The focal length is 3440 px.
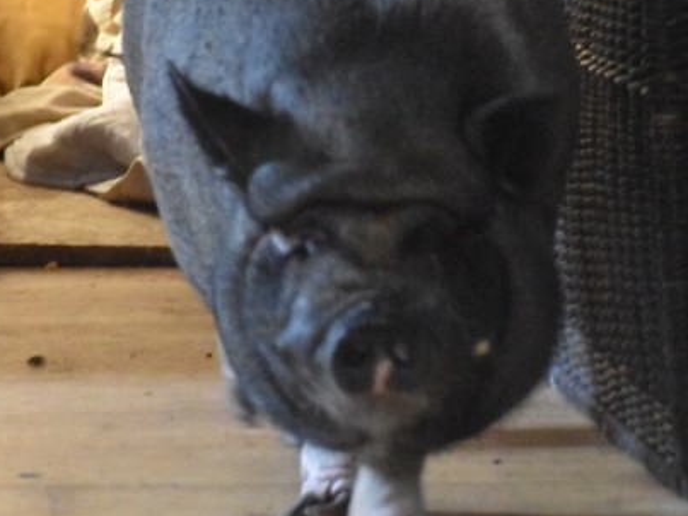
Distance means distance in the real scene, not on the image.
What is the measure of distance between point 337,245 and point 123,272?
2.79 m

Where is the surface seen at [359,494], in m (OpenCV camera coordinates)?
(0.02, 0.26, 3.80)

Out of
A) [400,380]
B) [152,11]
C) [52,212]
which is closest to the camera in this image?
[400,380]

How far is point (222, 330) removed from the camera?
364 cm

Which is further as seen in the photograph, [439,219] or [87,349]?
[87,349]

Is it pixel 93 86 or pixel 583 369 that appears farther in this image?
pixel 93 86

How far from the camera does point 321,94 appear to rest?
3.45 m

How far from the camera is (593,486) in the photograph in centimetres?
427

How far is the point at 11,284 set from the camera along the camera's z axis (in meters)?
5.86

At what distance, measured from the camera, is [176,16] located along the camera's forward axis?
396 cm

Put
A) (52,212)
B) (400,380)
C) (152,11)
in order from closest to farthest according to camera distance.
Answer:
(400,380)
(152,11)
(52,212)

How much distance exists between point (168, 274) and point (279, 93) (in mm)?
2586

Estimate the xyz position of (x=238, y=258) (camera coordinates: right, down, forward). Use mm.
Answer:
(-108, 1, 3522)

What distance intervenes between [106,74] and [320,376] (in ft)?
11.9

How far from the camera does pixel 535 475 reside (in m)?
4.33

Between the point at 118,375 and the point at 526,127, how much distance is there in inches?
67.5

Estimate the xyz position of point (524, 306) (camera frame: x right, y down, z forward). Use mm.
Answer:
(186, 50, 3536)

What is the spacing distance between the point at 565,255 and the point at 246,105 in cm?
115

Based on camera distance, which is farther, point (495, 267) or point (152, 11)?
point (152, 11)

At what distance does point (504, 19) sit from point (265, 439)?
1.01 meters

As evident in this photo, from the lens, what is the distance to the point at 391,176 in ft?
10.9

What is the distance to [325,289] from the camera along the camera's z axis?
332cm

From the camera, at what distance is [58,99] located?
23.0ft
